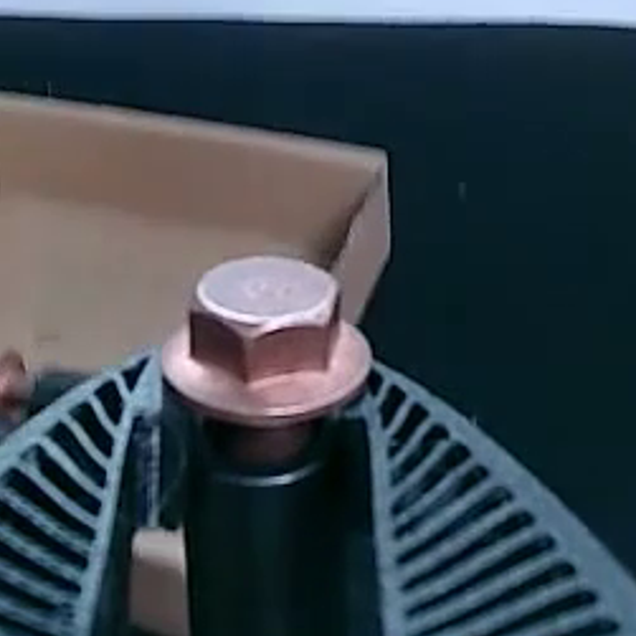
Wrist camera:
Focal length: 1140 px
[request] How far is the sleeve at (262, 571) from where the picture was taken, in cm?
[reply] Around 12.5 centimeters.
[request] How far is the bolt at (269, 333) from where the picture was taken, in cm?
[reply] Around 11.9 centimeters.
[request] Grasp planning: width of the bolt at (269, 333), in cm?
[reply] Around 1.6 centimeters.
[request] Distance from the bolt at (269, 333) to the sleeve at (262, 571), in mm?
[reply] Around 27 millimeters.
